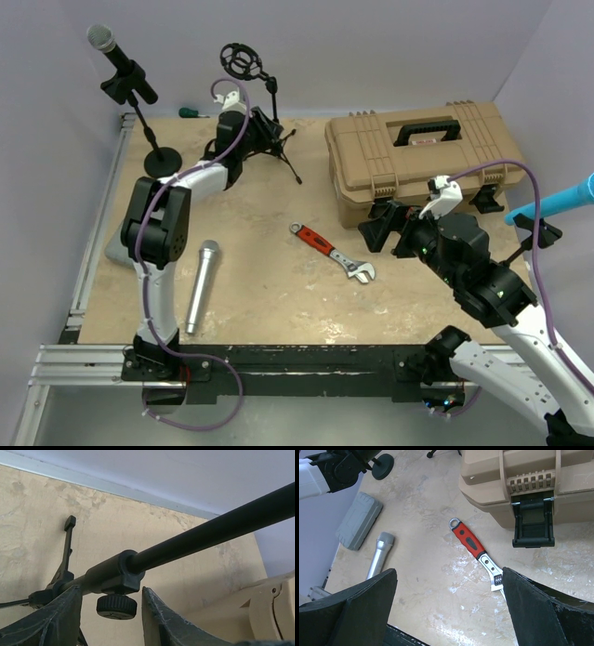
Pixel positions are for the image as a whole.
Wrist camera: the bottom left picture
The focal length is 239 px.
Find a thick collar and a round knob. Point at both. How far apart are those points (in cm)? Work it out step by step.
Thick collar: pixel (113, 573), depth ≈ 13.1 cm
Round knob: pixel (116, 607), depth ≈ 12.3 cm
Offset across the image ≈ 1.7 cm
Depth offset = 13.1 - 12.3 = 0.8 cm
Straight-line distance = sqrt(offset across the image^2 + depth offset^2) = sqrt(1.7^2 + 0.8^2) = 1.9 cm
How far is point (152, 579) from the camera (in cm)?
36.6
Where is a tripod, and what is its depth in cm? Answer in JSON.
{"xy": [66, 547], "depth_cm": 26.8}
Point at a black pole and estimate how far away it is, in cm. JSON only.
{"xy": [241, 520], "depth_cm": 8.2}
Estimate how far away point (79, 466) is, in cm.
34.5
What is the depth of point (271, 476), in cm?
46.1
